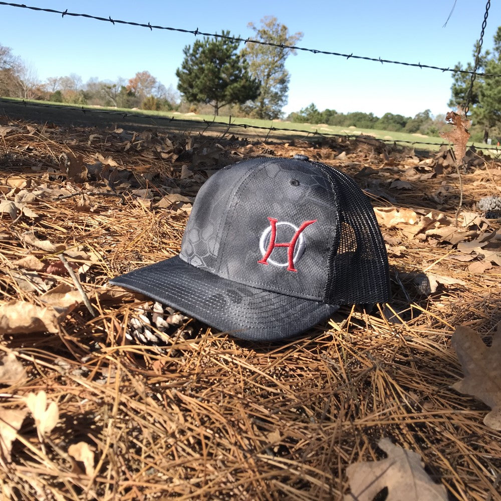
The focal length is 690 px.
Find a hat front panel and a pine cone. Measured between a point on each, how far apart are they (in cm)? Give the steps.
Hat front panel: pixel (281, 230), depth ≈ 63.3 cm
Pine cone: pixel (156, 325), depth ≈ 61.5 cm
Difference across the image ≈ 14.2 cm
Depth difference = 63.3 − 61.5 = 1.8 cm
Total distance = √(difference across the image² + depth difference²) = √(14.2² + 1.8²) = 14.3 cm
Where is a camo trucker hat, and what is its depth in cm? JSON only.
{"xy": [271, 251], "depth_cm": 63.1}
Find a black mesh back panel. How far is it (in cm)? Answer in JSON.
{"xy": [355, 248], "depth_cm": 64.6}
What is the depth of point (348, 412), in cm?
54.5
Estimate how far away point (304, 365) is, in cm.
59.8
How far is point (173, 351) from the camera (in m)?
0.596
